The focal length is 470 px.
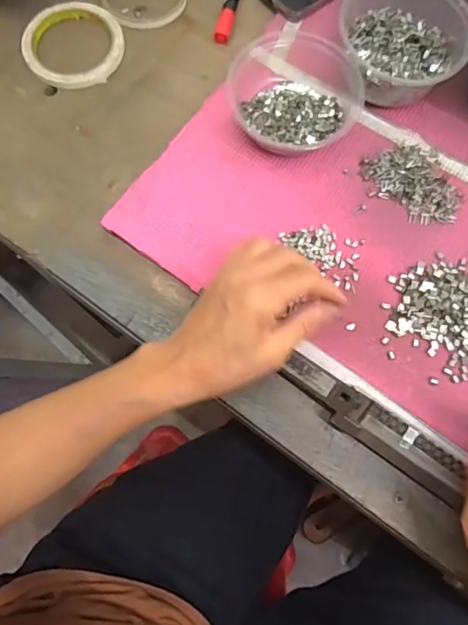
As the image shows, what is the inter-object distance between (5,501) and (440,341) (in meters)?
0.341

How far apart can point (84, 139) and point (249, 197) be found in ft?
0.546

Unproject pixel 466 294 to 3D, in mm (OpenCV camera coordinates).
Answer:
(189, -15, 390)

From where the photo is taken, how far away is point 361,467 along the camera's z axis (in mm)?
380

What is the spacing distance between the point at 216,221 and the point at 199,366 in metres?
0.152

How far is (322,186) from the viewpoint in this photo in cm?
42.1

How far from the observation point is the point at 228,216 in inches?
16.31

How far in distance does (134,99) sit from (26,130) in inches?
4.19

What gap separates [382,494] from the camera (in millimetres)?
376

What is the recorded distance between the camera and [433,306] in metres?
0.390

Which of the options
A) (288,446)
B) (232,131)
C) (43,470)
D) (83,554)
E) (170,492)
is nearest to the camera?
(43,470)

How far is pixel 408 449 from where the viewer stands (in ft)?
1.192

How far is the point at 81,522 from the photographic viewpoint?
0.521 metres

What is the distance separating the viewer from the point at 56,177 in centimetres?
42.6

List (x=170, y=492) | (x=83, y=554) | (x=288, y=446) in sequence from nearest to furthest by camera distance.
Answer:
(x=288, y=446), (x=83, y=554), (x=170, y=492)

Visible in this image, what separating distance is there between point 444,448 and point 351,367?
0.086m

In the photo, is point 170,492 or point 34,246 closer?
point 34,246

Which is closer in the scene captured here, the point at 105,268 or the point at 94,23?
the point at 105,268

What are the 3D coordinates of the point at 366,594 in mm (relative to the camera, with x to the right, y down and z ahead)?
(143, 305, 536)

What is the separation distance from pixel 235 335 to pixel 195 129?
221 millimetres

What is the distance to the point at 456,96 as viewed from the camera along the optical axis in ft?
1.447

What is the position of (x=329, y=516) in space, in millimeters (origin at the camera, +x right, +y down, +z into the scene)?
(195, 415, 1002)

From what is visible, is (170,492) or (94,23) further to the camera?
(170,492)
